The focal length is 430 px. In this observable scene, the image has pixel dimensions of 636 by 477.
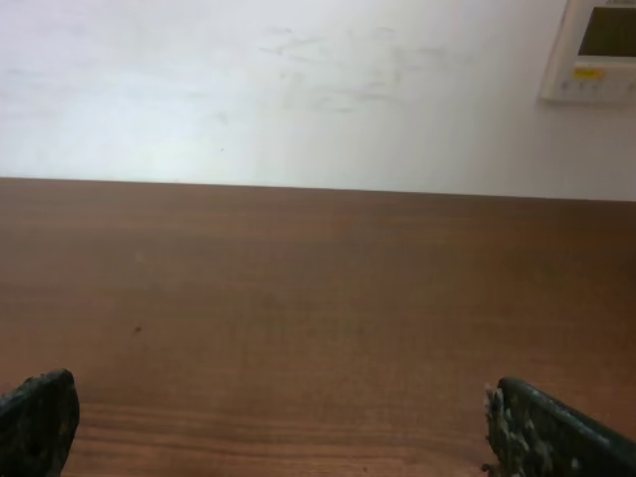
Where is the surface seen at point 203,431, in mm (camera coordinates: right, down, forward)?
(-74, 124, 272)

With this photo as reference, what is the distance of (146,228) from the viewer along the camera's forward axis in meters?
0.492

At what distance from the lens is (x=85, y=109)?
1.818ft

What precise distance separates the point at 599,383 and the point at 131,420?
343 millimetres

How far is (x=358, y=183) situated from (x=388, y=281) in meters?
0.231

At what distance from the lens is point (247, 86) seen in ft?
1.820

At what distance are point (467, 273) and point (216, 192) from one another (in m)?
0.339

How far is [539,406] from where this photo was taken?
81 millimetres

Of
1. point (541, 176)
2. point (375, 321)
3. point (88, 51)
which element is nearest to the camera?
point (375, 321)

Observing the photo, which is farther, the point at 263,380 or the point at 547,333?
the point at 547,333

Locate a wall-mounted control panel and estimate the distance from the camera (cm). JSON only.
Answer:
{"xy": [603, 48], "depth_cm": 55.2}

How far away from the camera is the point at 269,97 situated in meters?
0.562

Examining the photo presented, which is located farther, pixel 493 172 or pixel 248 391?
pixel 493 172

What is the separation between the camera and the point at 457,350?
35.9cm

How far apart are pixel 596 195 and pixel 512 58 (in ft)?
0.836

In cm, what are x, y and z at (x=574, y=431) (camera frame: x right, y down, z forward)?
(4.1, 3.1, 7.2)

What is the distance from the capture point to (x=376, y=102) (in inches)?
22.67

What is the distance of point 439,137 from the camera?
0.604 meters
